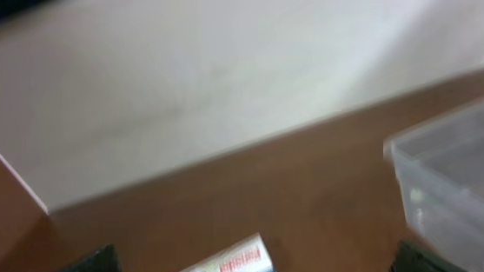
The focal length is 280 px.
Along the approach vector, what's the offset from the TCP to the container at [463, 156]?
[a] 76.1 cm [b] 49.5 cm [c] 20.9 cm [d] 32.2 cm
c
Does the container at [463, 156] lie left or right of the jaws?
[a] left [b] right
b
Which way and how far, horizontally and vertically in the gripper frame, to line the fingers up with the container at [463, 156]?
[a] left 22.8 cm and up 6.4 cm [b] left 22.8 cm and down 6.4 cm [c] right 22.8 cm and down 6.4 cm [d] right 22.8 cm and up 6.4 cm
c
